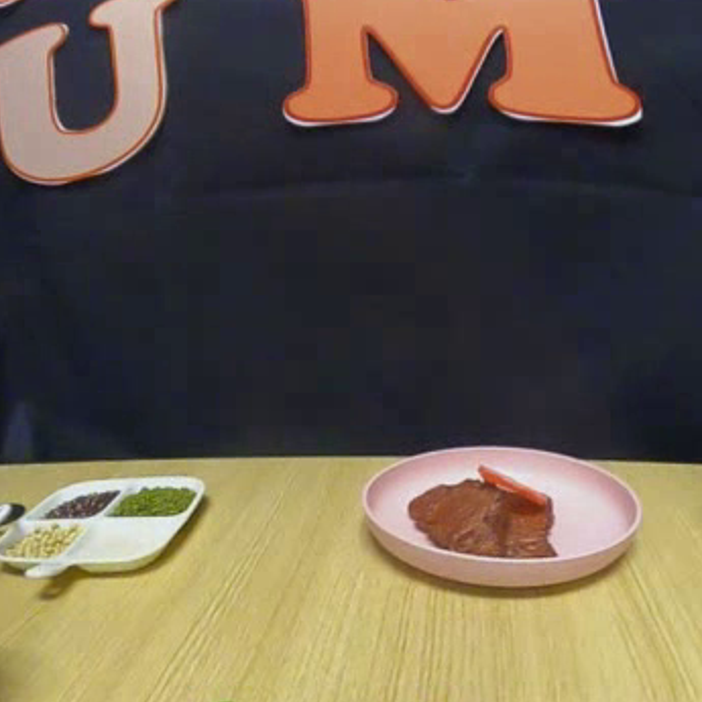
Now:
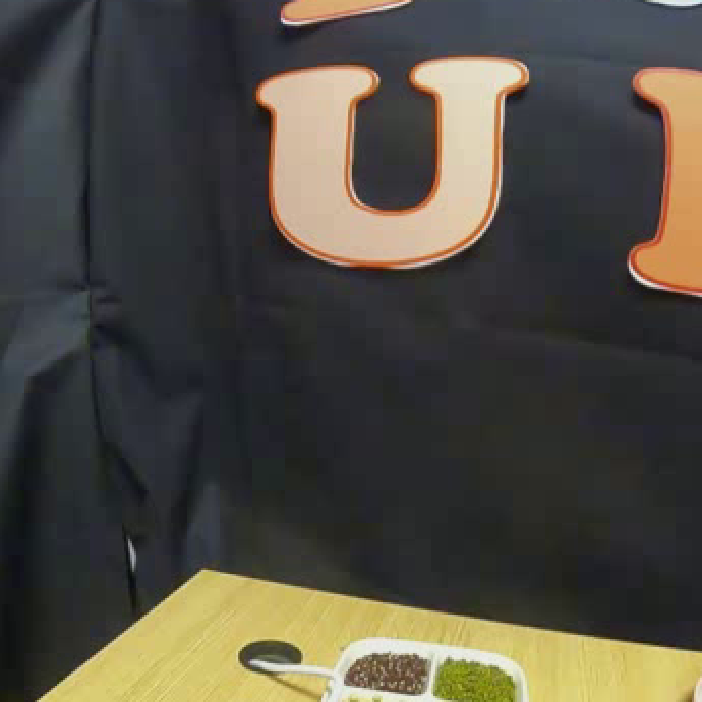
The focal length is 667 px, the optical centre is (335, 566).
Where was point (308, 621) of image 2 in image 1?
[43, 484]
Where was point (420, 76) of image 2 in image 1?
[96, 16]
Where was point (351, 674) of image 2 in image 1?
[48, 513]
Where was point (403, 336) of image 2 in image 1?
[118, 230]
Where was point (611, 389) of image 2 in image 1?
[300, 229]
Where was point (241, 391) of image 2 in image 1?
[12, 313]
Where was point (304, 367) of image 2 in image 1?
[51, 278]
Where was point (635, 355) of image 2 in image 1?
[315, 192]
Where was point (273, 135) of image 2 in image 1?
out of view
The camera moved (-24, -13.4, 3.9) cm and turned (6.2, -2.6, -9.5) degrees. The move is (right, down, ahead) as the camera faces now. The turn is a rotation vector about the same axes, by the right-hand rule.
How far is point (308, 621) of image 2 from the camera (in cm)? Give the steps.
Match in image 1: (43, 484)
Lens distortion: too large to triangulate
Depth ≈ 66.5 cm
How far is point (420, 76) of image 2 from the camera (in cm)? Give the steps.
Match in image 1: (96, 16)
Lens distortion: too large to triangulate
Depth ≈ 56.5 cm
